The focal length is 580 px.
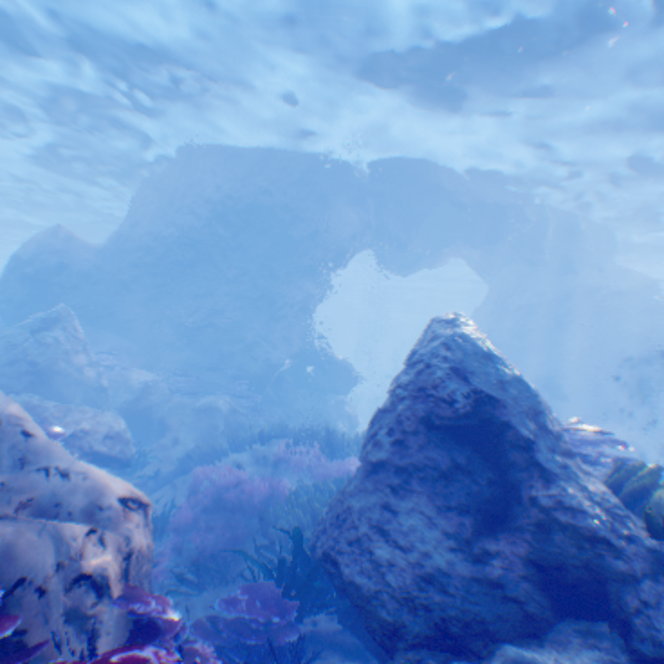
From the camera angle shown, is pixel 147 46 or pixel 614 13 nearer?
pixel 614 13

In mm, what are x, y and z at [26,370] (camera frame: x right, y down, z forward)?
(-8636, 1089, 15459)

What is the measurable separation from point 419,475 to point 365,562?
1147 millimetres

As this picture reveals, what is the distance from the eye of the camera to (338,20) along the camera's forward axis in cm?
1453

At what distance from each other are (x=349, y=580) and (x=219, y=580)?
554 centimetres

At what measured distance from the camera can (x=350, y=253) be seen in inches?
924

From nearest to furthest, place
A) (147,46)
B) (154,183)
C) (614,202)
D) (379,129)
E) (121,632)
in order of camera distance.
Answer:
(121,632) < (147,46) < (379,129) < (154,183) < (614,202)

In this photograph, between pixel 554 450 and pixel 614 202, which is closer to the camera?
pixel 554 450

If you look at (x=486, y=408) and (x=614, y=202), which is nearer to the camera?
(x=486, y=408)

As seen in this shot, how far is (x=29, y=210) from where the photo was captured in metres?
36.7

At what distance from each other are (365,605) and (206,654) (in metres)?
1.62

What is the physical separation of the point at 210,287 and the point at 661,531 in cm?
1920

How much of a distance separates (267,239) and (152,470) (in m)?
11.4

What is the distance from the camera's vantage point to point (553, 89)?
56.7 ft

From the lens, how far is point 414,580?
18.9ft

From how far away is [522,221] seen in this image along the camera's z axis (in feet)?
83.6

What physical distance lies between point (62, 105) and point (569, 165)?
62.8ft

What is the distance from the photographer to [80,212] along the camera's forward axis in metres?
36.0

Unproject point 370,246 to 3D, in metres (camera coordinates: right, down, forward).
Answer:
(1.61, -3.86, 26.13)

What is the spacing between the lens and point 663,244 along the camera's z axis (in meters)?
32.6

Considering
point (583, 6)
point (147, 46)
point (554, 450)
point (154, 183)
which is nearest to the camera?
point (554, 450)

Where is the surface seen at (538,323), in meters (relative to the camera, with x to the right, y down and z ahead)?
(9.87, -0.42, 29.27)

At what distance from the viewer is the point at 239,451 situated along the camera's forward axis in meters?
16.6
